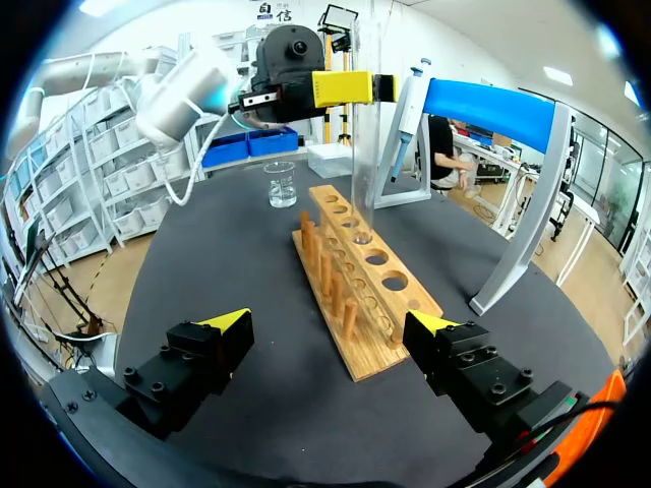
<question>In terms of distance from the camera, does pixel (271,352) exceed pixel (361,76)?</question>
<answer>yes</answer>
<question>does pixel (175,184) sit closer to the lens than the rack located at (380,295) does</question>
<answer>no</answer>
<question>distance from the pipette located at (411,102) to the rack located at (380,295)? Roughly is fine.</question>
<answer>11 in</answer>
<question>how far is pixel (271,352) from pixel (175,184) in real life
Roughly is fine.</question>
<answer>88 in</answer>
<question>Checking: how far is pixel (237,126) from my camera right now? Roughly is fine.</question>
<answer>74 in</answer>
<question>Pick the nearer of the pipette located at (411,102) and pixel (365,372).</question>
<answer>pixel (365,372)</answer>
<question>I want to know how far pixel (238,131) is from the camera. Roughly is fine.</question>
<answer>76 in</answer>
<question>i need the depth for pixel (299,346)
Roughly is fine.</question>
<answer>8 in</answer>
